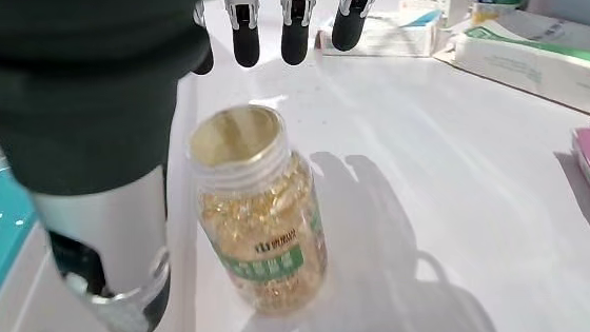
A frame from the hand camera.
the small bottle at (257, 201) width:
5cm
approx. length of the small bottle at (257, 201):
10cm
